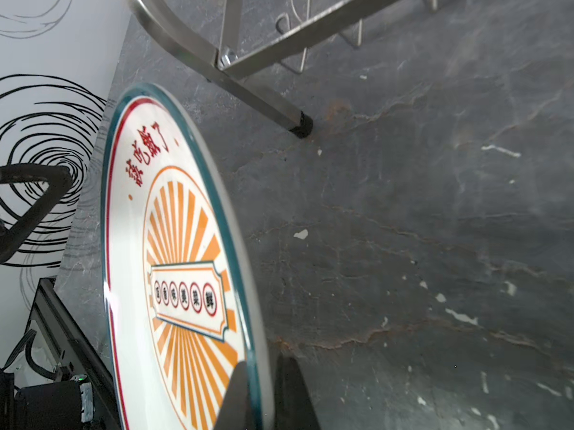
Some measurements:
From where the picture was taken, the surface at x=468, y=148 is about 6.5 inches away.
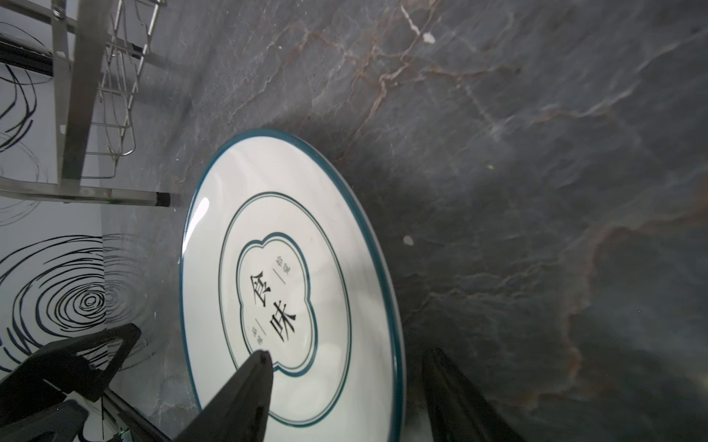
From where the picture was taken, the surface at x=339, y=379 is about 4.8 inches away.
